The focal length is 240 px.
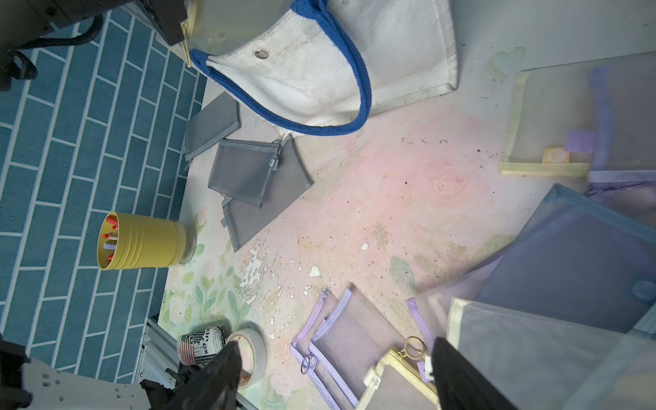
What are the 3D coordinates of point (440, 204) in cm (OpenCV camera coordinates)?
(15.0, 0.0, 31.3)

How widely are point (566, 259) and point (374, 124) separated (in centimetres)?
28.1

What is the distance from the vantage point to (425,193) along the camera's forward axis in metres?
0.325

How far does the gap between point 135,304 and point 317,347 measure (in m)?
0.576

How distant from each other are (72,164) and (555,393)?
33.75 inches

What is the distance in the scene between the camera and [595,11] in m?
0.266

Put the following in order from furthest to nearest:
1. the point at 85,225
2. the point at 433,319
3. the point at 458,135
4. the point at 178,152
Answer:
1. the point at 178,152
2. the point at 85,225
3. the point at 458,135
4. the point at 433,319

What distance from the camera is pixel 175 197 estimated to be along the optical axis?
0.700 meters

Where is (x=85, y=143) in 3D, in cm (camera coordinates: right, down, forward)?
(-54.4, -12.7, 53.8)

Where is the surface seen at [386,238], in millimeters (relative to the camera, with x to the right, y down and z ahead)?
(86, 46, 343)

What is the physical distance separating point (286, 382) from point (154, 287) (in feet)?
1.681

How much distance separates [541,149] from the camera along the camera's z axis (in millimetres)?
266

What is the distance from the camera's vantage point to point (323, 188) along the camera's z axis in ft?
1.368

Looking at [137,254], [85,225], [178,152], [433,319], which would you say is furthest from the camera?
[178,152]

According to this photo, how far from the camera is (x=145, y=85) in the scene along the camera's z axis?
62.4 cm

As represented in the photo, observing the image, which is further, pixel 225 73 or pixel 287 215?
pixel 287 215

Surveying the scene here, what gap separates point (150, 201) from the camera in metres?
0.649

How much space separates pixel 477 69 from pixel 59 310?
2.968 ft

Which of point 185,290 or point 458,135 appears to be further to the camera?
point 185,290

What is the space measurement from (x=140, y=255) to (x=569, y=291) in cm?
68.6

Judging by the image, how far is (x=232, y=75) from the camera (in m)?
0.282

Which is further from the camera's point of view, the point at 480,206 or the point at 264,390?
the point at 264,390

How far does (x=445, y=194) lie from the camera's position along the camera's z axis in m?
0.312
